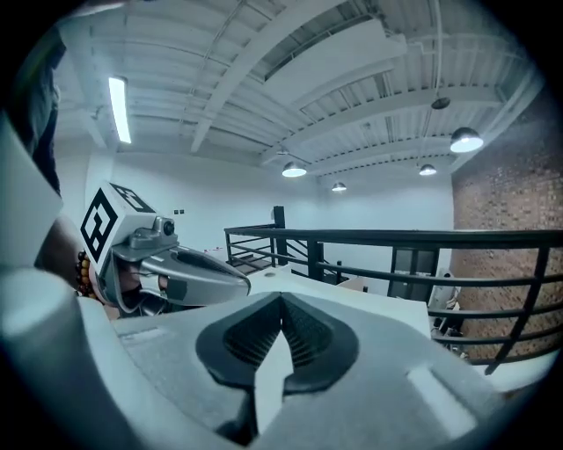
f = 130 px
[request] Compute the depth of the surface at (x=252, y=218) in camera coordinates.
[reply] That's 353.1 centimetres.
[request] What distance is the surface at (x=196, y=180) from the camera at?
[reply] The camera is 251.0 centimetres from the surface at (x=196, y=180).
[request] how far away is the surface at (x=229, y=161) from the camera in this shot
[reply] Somewhere near 303.3 centimetres.
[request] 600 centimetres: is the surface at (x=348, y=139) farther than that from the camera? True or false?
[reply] False.
